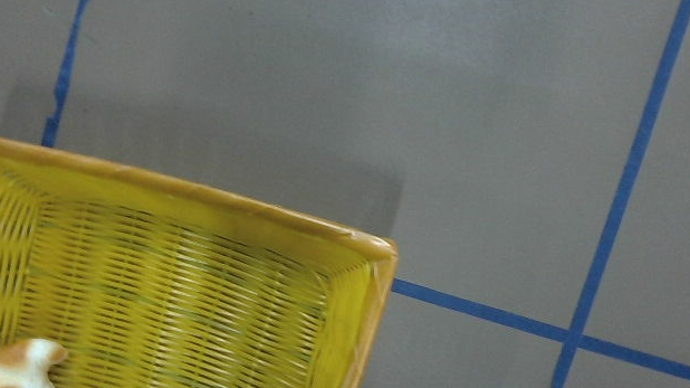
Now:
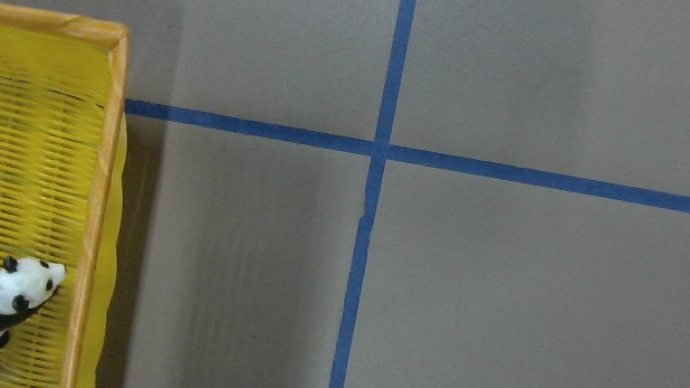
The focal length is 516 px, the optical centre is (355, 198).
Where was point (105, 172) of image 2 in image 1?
[359, 373]
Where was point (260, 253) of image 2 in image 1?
out of view
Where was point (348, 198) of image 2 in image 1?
[536, 378]
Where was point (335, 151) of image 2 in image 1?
[530, 334]
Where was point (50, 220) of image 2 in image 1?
[254, 370]
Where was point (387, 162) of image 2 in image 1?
[578, 350]
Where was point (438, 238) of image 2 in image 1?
out of view
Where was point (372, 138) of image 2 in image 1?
[567, 326]
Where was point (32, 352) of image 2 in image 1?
out of view
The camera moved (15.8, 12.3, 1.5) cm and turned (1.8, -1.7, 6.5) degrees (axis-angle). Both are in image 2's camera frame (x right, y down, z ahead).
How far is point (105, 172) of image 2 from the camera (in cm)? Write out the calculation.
Match in image 1: (359, 373)
Lens distortion: small
Corrected for the turn = (359, 373) rotated by (-1.8, 1.7, -6.5) degrees = (395, 389)
Parallax in x = 395 - 105 = 290 px
Pixels from centre = 395 - 355 = 40 px
Depth = (focal length * move right - pixels from centre * move ahead) / parallax = (516 * 15.8 - 40 * 1.5) / 290 = (8152.8 - 60) / 290 = 8092.8 / 290 = 27.9 cm
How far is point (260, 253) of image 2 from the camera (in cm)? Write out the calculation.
Match in image 1: out of view, so can't triangulate
Estimated depth ≈ 34.8 cm
